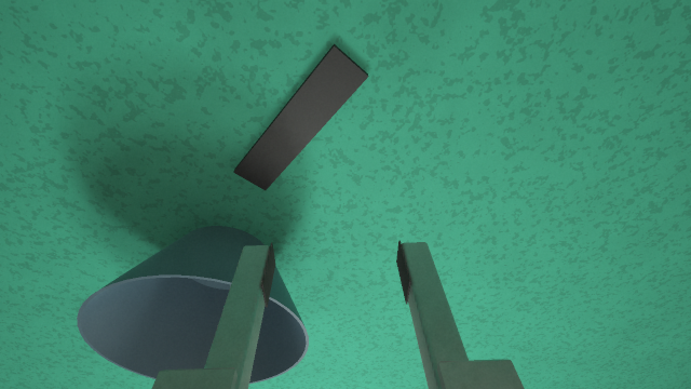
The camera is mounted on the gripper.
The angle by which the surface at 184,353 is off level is 64°.
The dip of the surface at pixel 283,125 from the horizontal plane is 0°.
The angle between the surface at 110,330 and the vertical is 25°.
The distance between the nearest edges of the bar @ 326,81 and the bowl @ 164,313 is 4.2 cm.
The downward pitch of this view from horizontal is 50°.
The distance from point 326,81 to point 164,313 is 22.3 cm.
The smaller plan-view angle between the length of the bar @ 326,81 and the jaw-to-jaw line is 49°.
